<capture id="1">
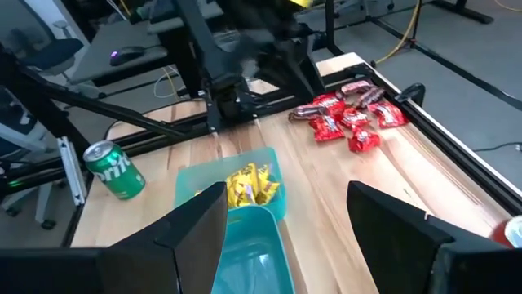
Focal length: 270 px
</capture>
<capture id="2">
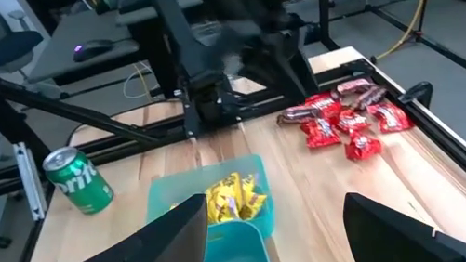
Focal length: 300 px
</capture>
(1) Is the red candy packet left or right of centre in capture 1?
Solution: right
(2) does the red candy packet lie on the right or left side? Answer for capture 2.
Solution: right
